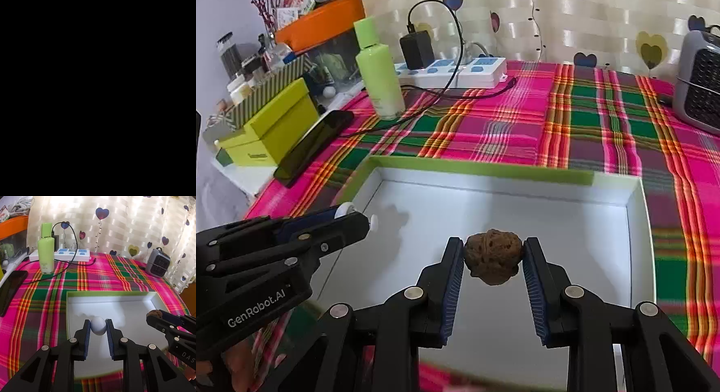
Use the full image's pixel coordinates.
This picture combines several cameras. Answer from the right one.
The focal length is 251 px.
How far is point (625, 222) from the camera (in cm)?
17.9
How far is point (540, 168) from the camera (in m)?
0.186
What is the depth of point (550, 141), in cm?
25.8
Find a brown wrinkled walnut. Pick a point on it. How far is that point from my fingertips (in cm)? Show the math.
Where the fingertips would meet: pixel (492, 251), depth ≈ 12.9 cm
Brown wrinkled walnut: pixel (493, 262), depth ≈ 10.7 cm
Ahead = object depth - fingertip depth = 10.7 - 12.9 = -2.2 cm
Right of the fingertips ≈ 0.0 cm
Down from the fingertips ≈ -0.1 cm
Distance = √(ahead² + right² + down²) = √((-2.2)² + 0.0² + (-0.1)²) = 2.2 cm
